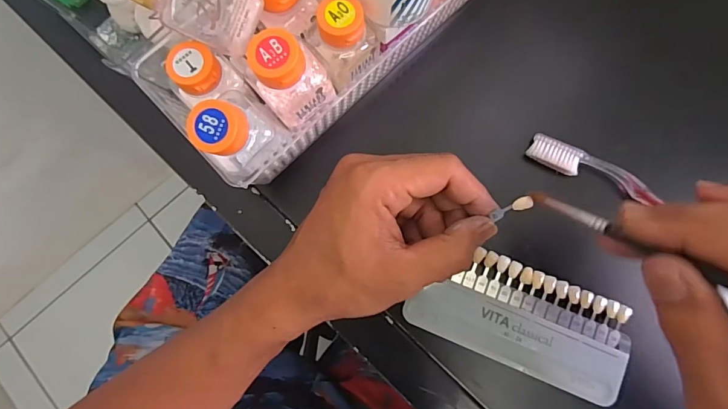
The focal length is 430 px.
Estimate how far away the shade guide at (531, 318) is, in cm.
29.3
